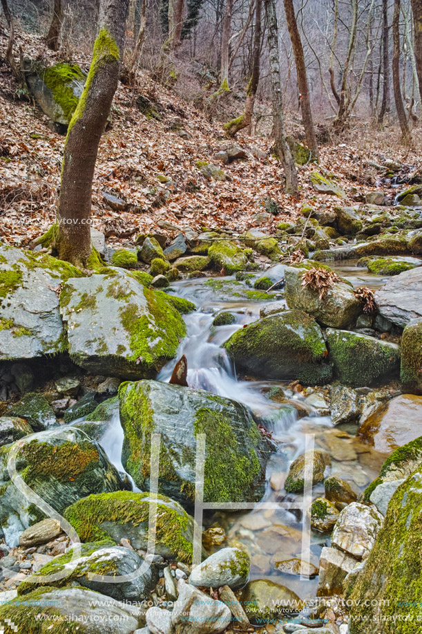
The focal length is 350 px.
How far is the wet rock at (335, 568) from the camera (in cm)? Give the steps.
Endpoints: (331, 547), (331, 595)
Actual size ≈ 32.3 cm
Size in the image = 595 - 547 = 48 px
Depth = focal length × actual size / size in the image = 350 × 32.3 / 48 = 235.5 cm
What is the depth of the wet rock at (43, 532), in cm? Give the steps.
Endpoints: (19, 544), (60, 523)
Actual size ≈ 36.1 cm
Size in the image = √((60 - 19)² + (544 - 523)²) = 46 px
Depth = focal length × actual size / size in the image = 350 × 36.1 / 46 = 274.7 cm
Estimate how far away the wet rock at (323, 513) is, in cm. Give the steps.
Endpoints: (325, 498), (325, 533)
Actual size ≈ 30.6 cm
Size in the image = 533 - 498 = 35 px
Depth = focal length × actual size / size in the image = 350 × 30.6 / 35 = 306.0 cm
